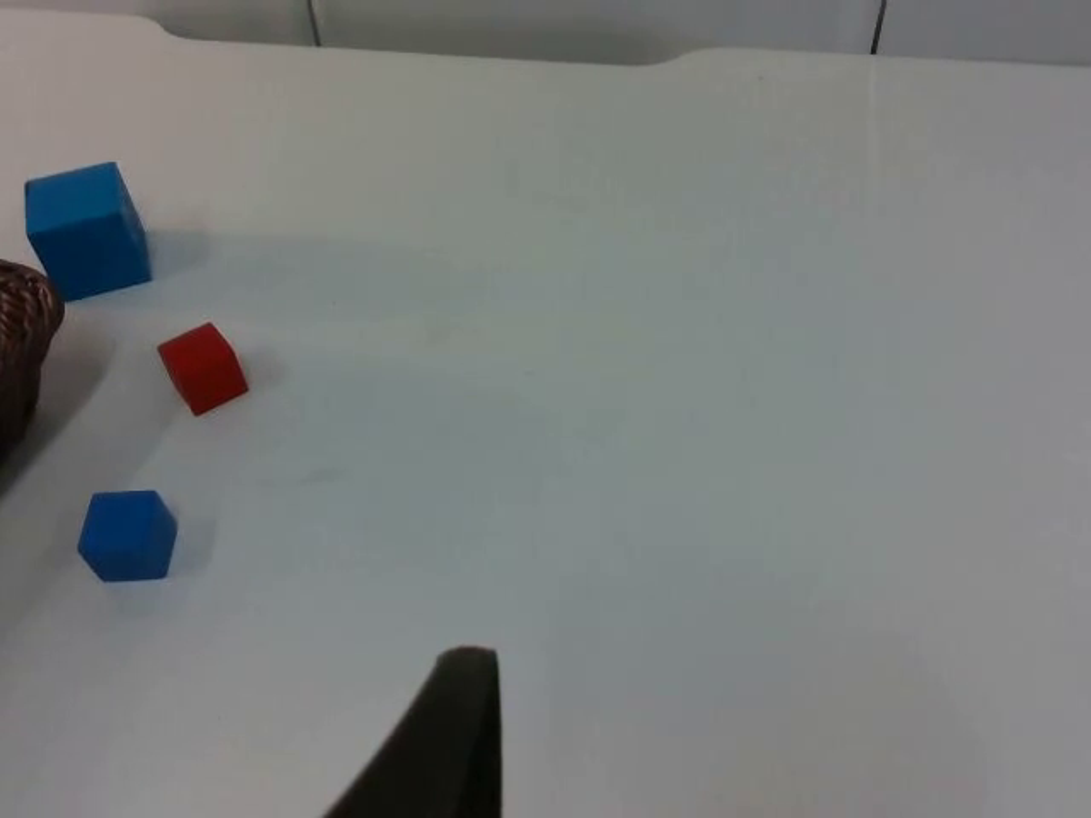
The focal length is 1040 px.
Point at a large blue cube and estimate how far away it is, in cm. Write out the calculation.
Location: (87, 230)
Opposite edges: (70, 171), (101, 294)
Apparent span = √((101 - 70)² + (294 - 171)²) = 127 px
Real span ≈ 6.7 cm
Distance from the camera = focal length · real span / apparent span = 1040 · 6.7 / 127 = 54.9 cm
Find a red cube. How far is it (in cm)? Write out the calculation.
Location: (203, 367)
Opposite edges: (186, 333), (222, 405)
Apparent span = √((222 - 186)² + (405 - 333)²) = 80 px
Real span ≈ 3.9 cm
Distance from the camera = focal length · real span / apparent span = 1040 · 3.9 / 80 = 50.7 cm
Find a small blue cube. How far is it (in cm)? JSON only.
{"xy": [128, 535], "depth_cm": 44.4}
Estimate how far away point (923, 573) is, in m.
0.446
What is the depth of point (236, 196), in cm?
63.9
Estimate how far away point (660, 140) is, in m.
0.661
